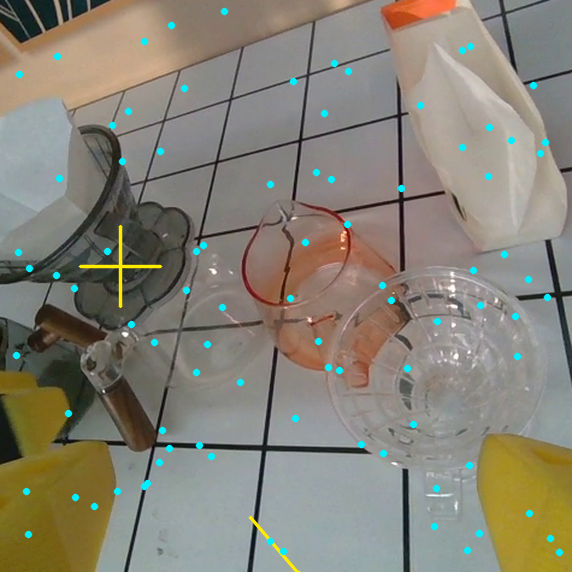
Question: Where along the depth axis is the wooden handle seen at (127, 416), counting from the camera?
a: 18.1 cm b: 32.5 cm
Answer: b

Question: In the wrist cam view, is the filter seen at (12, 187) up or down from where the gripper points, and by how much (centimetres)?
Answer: Up 0.7 cm.

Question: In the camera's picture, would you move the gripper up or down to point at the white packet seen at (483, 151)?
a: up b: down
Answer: a

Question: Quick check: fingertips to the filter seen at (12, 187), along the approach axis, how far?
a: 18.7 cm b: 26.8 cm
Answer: a

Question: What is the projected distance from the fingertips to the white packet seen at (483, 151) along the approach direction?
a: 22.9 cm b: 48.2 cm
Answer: a

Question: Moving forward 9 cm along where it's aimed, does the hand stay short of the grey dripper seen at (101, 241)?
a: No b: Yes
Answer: b

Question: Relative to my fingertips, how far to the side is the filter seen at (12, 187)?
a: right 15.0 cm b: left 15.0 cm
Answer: b

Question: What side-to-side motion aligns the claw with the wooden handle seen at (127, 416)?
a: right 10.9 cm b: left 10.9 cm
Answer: b

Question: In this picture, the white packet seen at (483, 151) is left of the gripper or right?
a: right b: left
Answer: a

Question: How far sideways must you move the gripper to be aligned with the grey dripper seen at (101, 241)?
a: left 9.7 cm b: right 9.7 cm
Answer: a

